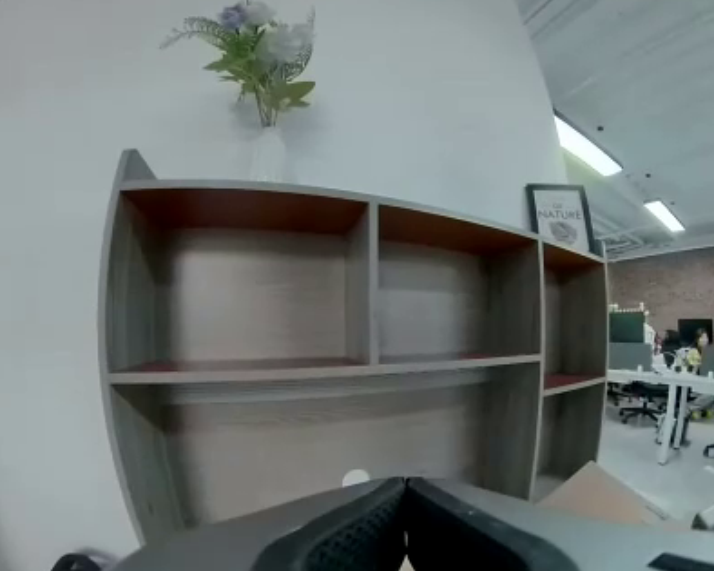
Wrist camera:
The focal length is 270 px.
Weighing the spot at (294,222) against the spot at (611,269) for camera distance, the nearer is the spot at (294,222).
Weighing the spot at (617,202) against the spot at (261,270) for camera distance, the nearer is the spot at (261,270).
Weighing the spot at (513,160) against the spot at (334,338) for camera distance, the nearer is the spot at (334,338).
